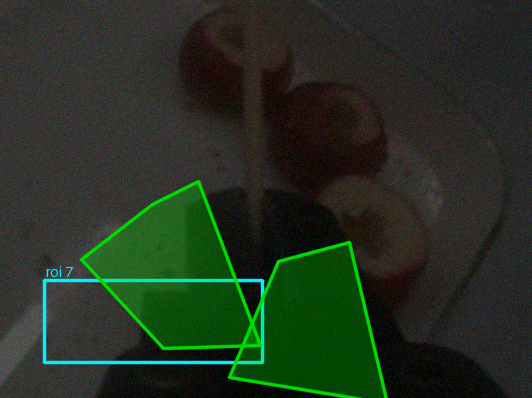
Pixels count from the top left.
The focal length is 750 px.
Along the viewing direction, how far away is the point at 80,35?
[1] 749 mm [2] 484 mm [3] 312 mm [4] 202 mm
4
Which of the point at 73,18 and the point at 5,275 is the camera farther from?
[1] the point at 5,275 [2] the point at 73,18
2
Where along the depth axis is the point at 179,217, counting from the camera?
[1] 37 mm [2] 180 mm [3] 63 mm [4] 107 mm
2
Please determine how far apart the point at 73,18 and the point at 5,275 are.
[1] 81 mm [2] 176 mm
1
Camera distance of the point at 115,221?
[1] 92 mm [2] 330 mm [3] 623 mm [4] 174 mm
4
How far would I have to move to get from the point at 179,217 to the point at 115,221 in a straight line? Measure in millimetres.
16 mm
